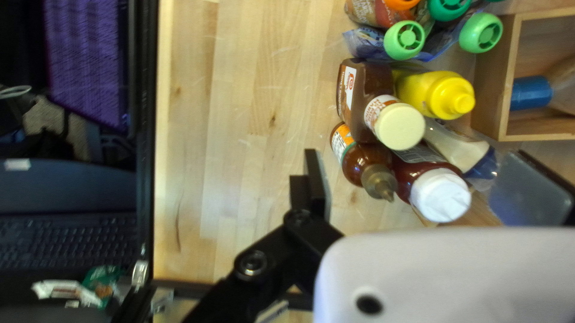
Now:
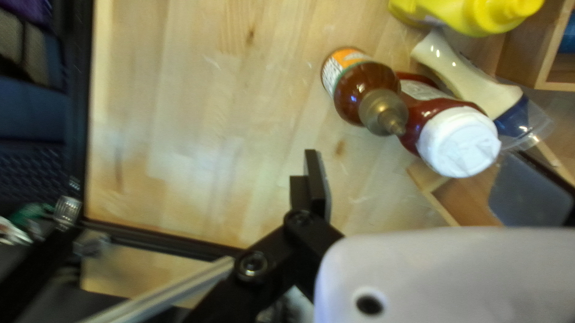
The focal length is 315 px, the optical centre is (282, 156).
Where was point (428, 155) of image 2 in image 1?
[418, 207]
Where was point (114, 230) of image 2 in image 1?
[176, 286]
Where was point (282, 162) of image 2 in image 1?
hidden
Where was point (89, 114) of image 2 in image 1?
[153, 193]
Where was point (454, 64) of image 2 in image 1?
[431, 128]
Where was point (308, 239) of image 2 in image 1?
on the gripper
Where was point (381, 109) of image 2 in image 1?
[377, 180]
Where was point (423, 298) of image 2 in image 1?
on the gripper
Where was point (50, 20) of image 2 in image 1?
[126, 128]
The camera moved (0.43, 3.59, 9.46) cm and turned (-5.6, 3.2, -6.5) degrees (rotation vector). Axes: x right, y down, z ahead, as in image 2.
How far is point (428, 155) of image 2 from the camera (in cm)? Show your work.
In image 1: (418, 207)
Lens distortion: small
Without the rotation = (418, 207) rotated by (5.6, -3.2, 6.5) degrees = (391, 189)
Disparity in x = 391 - 428 = -37 px
Pixels from centre = 391 - 282 = 109 px
Depth = (focal length × move right - pixels from centre × move ahead) / disparity = (315 × 0.43 - 109 × 9.46) / (-37) = (135.45 - 1031.14) / (-37) = -895.69 / (-37) = 24.2 cm
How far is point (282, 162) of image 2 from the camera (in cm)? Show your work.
In image 1: hidden, so can't triangulate
Depth ≈ 40.7 cm
